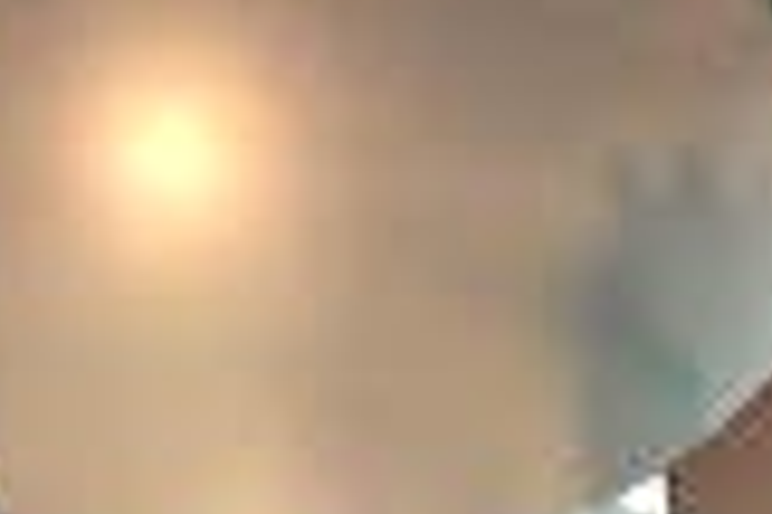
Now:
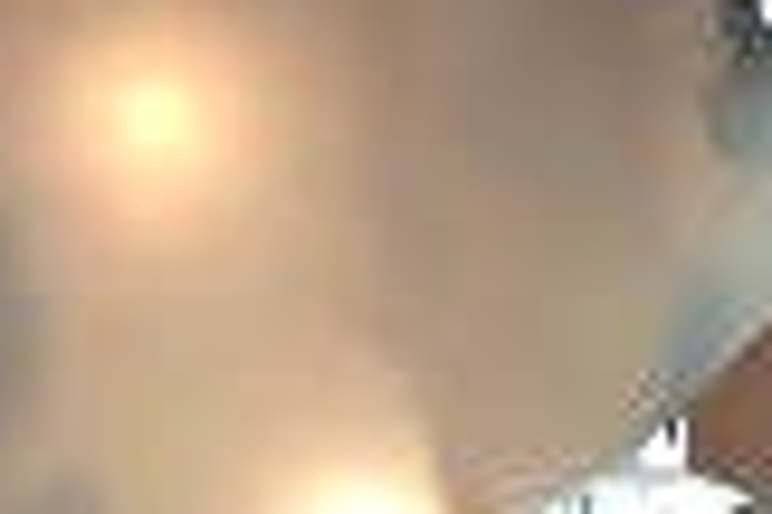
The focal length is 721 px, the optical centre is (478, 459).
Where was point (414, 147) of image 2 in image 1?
[462, 166]
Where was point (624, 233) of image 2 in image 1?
[636, 281]
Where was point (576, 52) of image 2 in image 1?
[615, 109]
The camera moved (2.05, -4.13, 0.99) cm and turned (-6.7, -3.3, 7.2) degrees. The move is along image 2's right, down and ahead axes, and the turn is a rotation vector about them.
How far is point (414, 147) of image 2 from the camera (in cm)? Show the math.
Same point in image 1: (462, 166)
Lens distortion: too large to triangulate
Estimated depth ≈ 32.3 cm
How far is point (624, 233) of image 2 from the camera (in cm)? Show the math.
Same point in image 1: (636, 281)
Lens distortion: too large to triangulate
Estimated depth ≈ 39.7 cm
